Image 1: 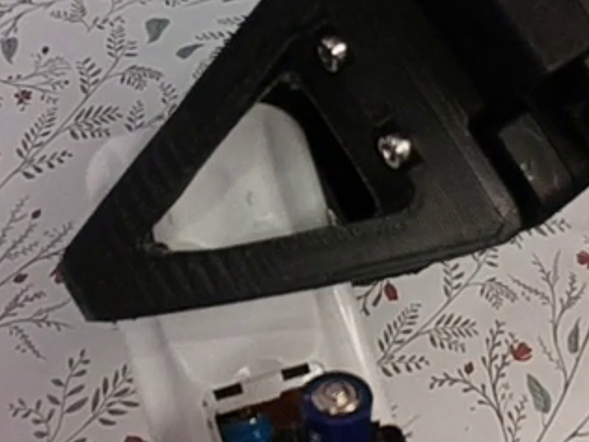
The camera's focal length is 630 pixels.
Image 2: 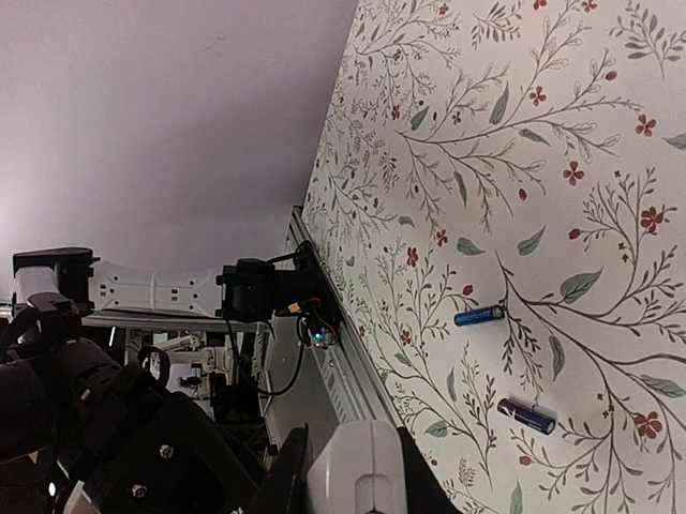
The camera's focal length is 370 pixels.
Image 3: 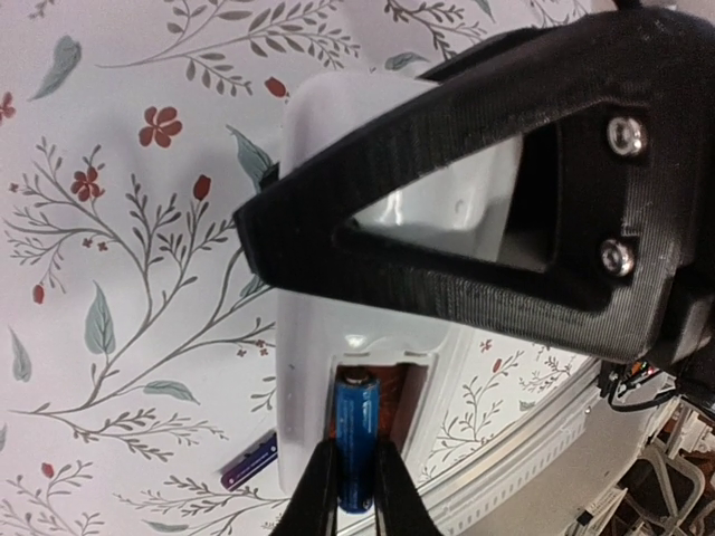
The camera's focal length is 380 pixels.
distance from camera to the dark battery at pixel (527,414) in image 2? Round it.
19cm
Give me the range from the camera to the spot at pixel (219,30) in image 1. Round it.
47cm
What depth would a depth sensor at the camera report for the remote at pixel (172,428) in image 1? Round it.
12cm
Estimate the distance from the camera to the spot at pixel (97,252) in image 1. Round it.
11cm
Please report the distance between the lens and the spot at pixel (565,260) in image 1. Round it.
37cm
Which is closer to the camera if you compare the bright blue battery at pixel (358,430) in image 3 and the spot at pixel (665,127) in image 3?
The spot at pixel (665,127) in image 3
